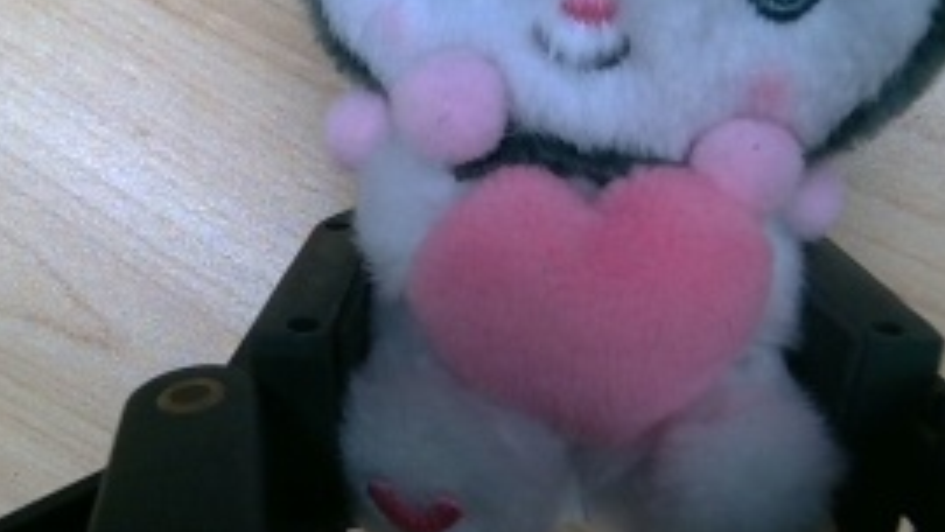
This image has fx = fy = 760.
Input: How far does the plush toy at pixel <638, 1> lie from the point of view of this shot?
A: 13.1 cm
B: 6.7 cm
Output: B
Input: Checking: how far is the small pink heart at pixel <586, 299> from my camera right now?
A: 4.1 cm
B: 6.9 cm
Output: B
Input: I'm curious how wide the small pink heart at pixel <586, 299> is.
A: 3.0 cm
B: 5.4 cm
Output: A
